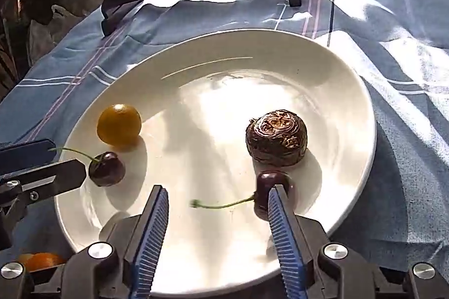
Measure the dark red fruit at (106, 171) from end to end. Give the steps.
Real size ≈ 2.6 cm
Edges: (97, 156), (115, 184)
Apparent size = √((115 − 97)² + (184 − 156)²) = 33 px
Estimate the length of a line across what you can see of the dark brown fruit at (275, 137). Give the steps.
Real size ≈ 4.2 cm
Edges: (245, 140), (306, 136)
Apparent size = √((306 − 245)² + (140 − 136)²) = 61 px
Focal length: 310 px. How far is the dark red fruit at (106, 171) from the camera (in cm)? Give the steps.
Distance from the camera = focal length × real size ÷ apparent size = 310 × 2.6 ÷ 33 = 24.4 cm
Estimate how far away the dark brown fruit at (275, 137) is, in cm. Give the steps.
Distance from the camera = focal length × real size ÷ apparent size = 310 × 4.2 ÷ 61 = 21.3 cm
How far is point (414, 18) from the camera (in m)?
0.31
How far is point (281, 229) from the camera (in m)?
0.10
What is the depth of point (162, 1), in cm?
54.2
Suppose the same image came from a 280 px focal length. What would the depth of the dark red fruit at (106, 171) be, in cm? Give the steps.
Distance from the camera = focal length × real size ÷ apparent size = 280 × 2.6 ÷ 33 = 22.1 cm
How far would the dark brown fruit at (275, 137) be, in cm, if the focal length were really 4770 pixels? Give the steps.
Distance from the camera = focal length × real size ÷ apparent size = 4770 × 4.2 ÷ 61 = 328.4 cm
